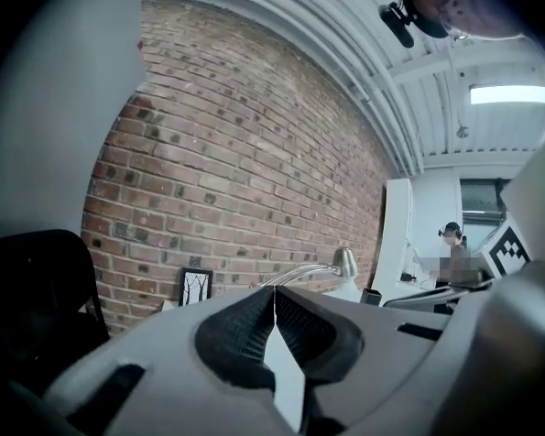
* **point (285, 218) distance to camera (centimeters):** 63
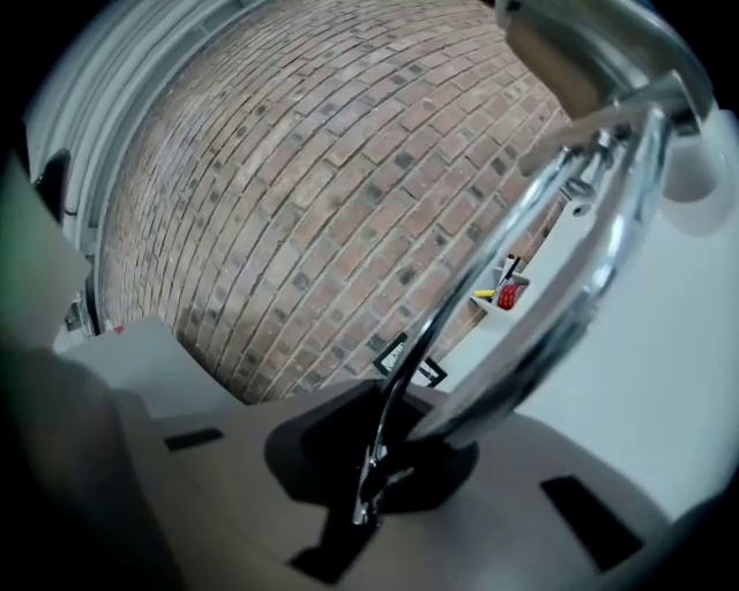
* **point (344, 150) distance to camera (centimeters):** 32
